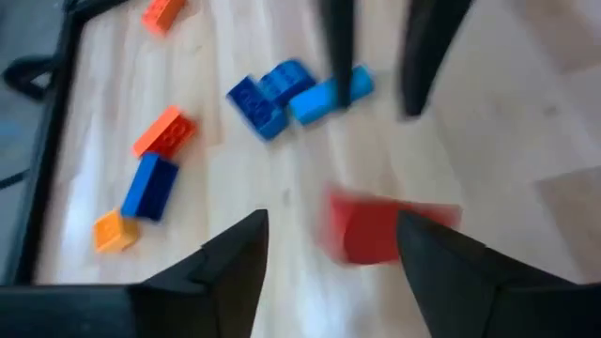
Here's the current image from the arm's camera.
Comparing point (445, 244) and point (323, 111), the smaller distance from the camera belongs to point (445, 244).
Point (45, 130) sits 39.9 cm from the camera.
The camera sees point (160, 215) at a depth of 30.7 cm.
From point (45, 130) to point (160, 215) it is 24.0 cm.
Measured from the camera, point (362, 310) is 21.9 cm away.
When point (293, 120) and point (432, 63) are compared by camera distance, the farther is point (293, 120).
The straight-line distance between point (445, 244) and point (323, 111) is 21.7 cm.
